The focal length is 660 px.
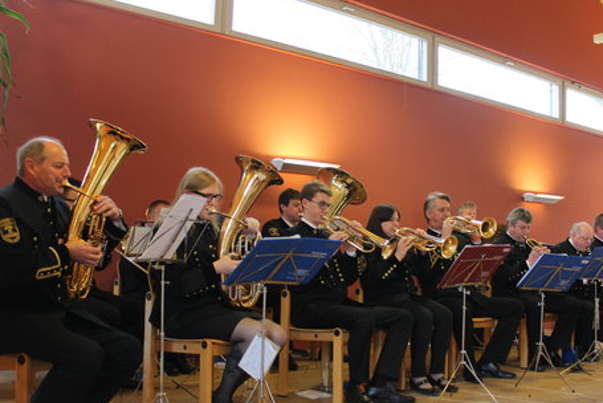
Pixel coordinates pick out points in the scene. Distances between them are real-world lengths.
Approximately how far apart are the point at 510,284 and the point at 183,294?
2986 mm

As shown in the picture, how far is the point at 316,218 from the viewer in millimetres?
4215

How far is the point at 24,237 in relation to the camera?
9.24 ft

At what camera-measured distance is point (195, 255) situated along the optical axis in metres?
3.59

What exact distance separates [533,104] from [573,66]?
109cm

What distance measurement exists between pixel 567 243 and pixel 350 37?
9.97ft

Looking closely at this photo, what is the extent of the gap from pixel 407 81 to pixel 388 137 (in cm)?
73

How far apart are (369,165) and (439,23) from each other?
2064mm

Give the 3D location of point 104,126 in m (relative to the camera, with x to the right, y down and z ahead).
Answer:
(-0.95, -0.36, 3.26)

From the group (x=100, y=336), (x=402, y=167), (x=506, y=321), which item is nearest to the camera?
(x=100, y=336)

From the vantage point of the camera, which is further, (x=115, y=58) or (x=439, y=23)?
(x=439, y=23)

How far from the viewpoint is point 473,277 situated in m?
4.16

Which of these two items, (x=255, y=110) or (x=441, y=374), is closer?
(x=441, y=374)

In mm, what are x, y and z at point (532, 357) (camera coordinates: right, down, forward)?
(1978, 1335, 5532)

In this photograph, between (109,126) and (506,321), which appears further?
(506,321)

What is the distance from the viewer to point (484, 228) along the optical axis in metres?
5.56

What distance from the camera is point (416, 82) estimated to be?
7.58m

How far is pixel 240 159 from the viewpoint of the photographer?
4327mm

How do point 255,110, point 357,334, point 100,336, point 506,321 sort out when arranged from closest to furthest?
1. point 100,336
2. point 357,334
3. point 506,321
4. point 255,110

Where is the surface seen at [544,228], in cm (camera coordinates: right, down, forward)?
(343, 38, 919)

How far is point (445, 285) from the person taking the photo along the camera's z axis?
405 cm

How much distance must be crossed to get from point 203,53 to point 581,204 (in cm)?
659

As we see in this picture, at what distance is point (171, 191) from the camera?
569cm
